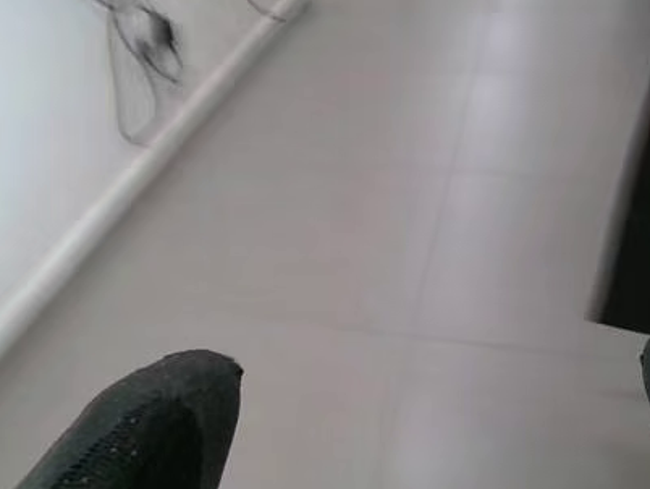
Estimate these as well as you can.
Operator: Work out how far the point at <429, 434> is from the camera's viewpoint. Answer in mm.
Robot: The camera is 933 mm from the point at <429, 434>.
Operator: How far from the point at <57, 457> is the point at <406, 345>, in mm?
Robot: I get 1023 mm.
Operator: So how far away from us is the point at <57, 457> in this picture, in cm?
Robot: 7.1 cm or so.
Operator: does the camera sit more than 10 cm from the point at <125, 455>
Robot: no
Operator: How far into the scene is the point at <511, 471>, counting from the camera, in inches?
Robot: It's roughly 34.4 in from the lens.
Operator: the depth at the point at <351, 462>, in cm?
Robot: Close to 91.6 cm.
